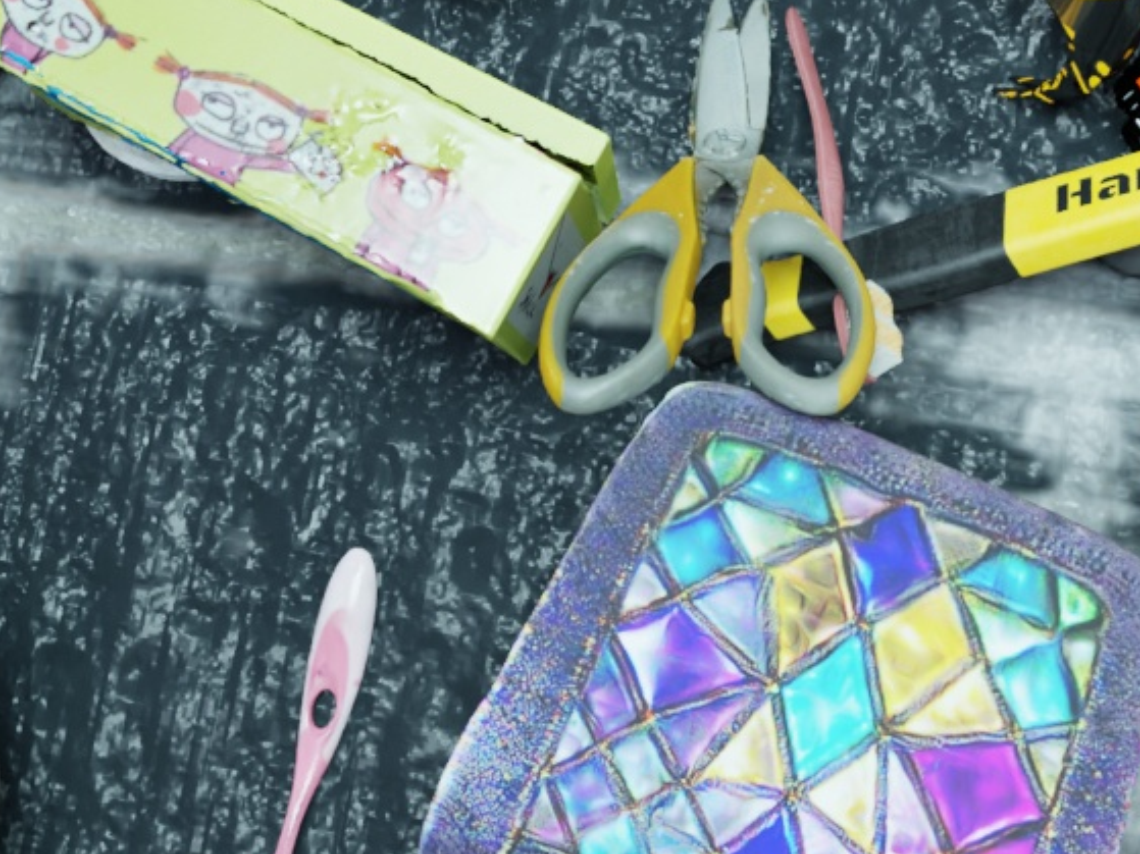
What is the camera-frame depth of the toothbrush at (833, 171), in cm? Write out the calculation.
Edges: (785, 15), (892, 370)
Physical size across the line of sight ≈ 13.3 cm
Size in pixels = √((892 - 785)² + (370 - 15)²) = 371 px
Focal length ≈ 1870 px
Distance = focal length × physical size / size in pixels = 1870 × 13.3 / 371 = 67.0 cm
